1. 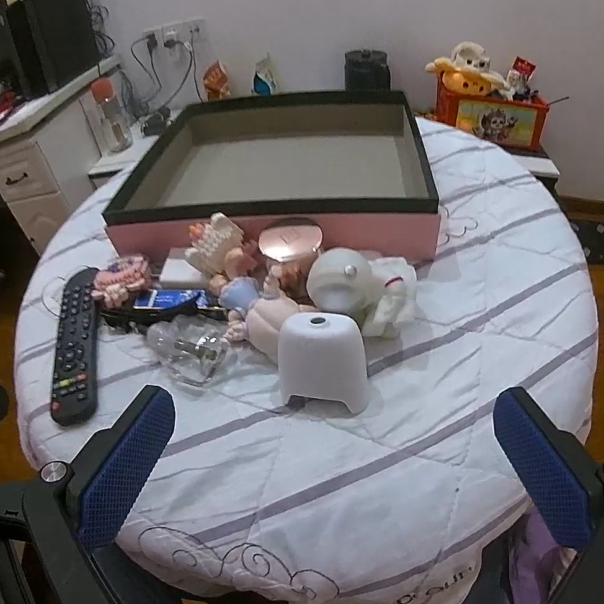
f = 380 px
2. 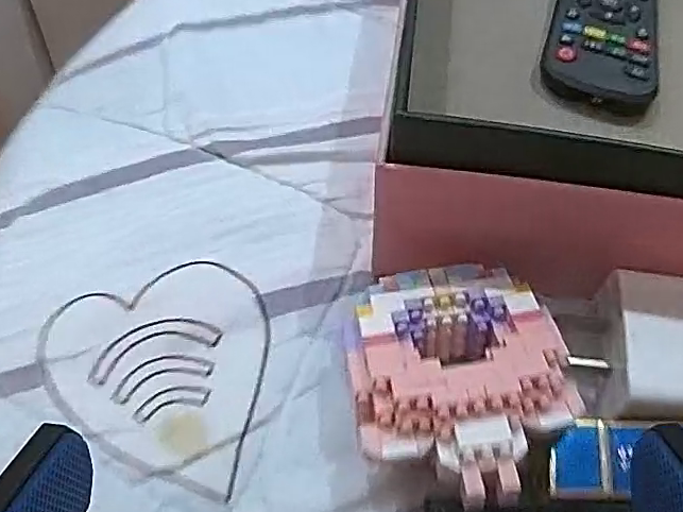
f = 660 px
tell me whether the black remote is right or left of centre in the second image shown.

right

